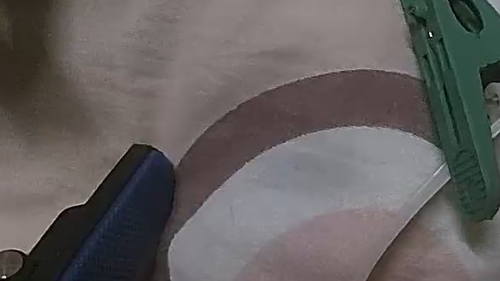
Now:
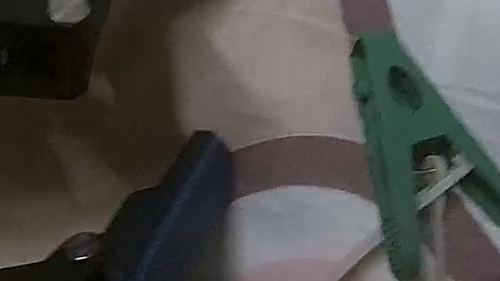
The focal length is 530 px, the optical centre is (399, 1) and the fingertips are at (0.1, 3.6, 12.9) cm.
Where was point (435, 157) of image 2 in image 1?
[497, 84]
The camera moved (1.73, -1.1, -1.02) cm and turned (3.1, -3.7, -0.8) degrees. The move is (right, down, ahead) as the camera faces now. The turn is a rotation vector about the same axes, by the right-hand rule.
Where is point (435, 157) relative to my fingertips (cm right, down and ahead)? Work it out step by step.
In image 1: (497, 84)
Lens distortion: small
With the camera's turn undone = (497, 84) rotated by (-3.1, 3.7, 0.8) degrees = (533, 117)
Disparity in x = 533 − 435 = 98 px
Pixels from centre = 533 − 399 = 134 px
Depth = (focal length × move right − pixels from centre × move ahead) ÷ disparity = (530 × 1.73 − 134 × (-1.02)) ÷ 98 = (916.9 − (-136.68)) ÷ 98 = 1053.58 ÷ 98 = 10.8 cm
Right of the camera = (x − centre x) × depth ÷ focal length = (435 − 399) × 10.8 ÷ 530 = 0.7 cm
Down from the camera = (y − centre y) × depth ÷ focal length = (157 − 1) × 10.8 ÷ 530 = 3.2 cm
Offset = (right, down, depth) − fingertips = (0.7, 3.2, 10.8) − (0.1, 3.6, 12.9) = (0.6, -0.4, -2.1) cm
Is that point where the fingertips would close? yes
